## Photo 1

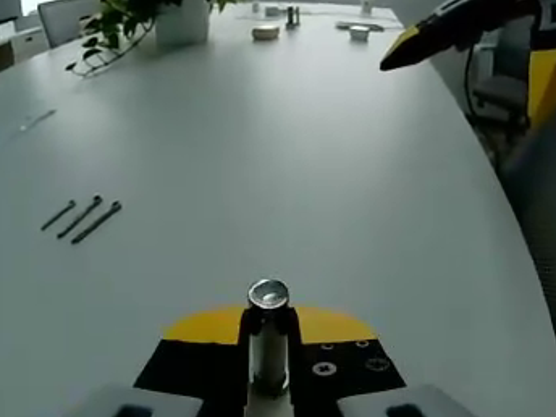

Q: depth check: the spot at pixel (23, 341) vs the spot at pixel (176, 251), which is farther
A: The spot at pixel (176, 251)
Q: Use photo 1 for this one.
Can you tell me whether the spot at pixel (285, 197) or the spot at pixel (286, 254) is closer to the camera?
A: The spot at pixel (286, 254)
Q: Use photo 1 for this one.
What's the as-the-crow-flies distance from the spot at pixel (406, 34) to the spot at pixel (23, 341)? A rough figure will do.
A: Around 0.35 m
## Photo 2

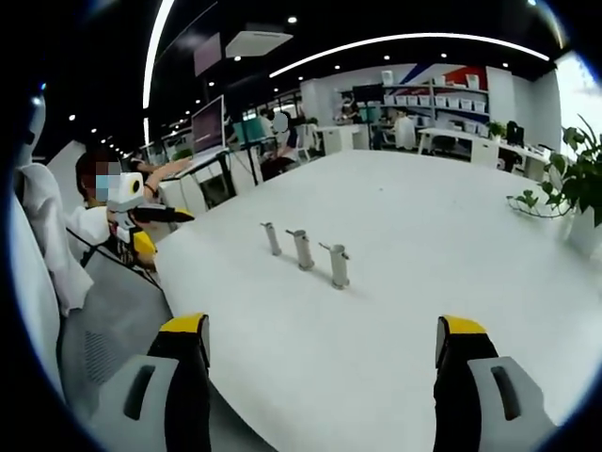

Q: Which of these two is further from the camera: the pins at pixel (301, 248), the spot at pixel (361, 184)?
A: The spot at pixel (361, 184)
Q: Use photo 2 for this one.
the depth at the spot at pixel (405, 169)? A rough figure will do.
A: Around 0.71 m
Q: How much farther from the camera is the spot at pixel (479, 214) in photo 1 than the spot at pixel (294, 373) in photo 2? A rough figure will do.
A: 0.06 m
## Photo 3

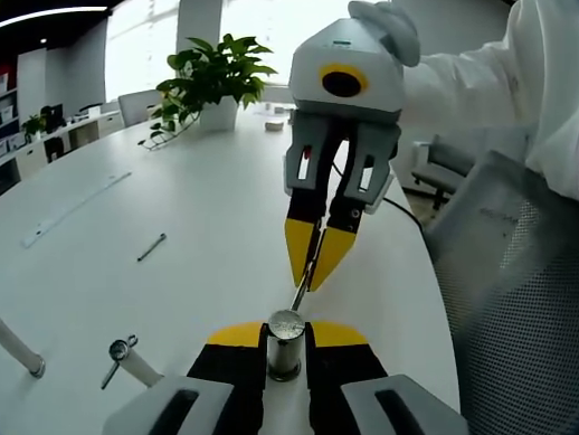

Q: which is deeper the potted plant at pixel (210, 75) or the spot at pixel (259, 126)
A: The spot at pixel (259, 126)
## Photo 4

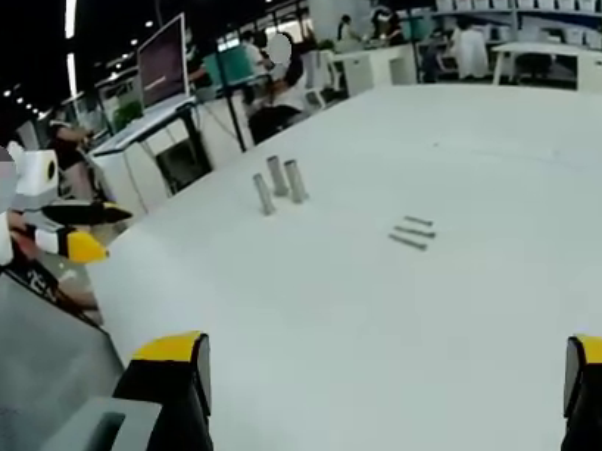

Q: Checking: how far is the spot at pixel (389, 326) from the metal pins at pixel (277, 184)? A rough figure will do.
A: Around 0.32 m
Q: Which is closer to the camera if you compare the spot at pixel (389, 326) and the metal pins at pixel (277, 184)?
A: The spot at pixel (389, 326)
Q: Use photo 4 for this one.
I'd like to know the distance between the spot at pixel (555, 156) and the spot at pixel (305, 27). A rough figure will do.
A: Around 6.29 m
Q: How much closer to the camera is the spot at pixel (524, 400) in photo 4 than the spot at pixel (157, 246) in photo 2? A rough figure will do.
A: 0.33 m
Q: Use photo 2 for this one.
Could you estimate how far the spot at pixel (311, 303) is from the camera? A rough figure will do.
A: Around 0.26 m
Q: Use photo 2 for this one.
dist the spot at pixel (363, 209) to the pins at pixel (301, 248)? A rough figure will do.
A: Around 0.23 m
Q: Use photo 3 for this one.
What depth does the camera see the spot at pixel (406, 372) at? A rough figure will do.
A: Around 0.14 m
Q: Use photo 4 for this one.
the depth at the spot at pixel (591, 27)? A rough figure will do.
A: Around 2.32 m
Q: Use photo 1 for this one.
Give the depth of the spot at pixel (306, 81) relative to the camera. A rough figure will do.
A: Around 0.48 m
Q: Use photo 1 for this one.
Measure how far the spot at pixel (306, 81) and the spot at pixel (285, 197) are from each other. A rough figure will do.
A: Around 0.28 m
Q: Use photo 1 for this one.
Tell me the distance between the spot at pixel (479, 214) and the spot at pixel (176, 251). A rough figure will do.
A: Around 0.22 m
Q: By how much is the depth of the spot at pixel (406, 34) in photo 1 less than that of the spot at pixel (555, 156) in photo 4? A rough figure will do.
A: 0.12 m
